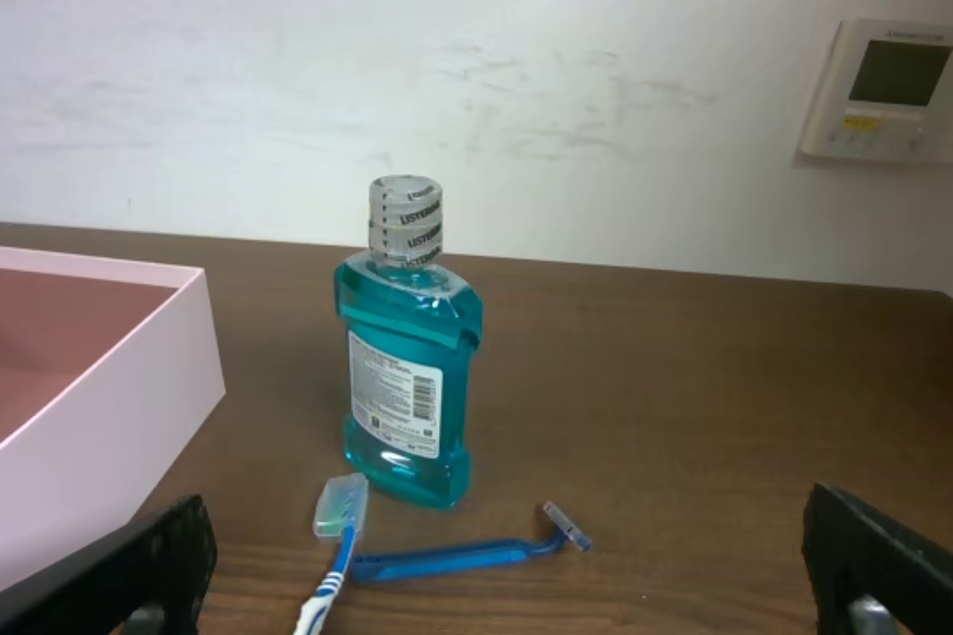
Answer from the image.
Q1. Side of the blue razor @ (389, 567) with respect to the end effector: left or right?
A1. Left

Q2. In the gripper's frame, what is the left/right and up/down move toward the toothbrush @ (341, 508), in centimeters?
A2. 7.8 cm left, 14.6 cm down

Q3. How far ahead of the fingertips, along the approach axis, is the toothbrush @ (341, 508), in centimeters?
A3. Approximately 15.8 cm

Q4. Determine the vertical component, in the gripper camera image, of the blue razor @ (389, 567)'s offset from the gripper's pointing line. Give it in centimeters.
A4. 15.0 cm down

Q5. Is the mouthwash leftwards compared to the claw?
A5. Yes

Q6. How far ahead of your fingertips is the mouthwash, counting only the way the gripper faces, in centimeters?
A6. Approximately 16.1 cm

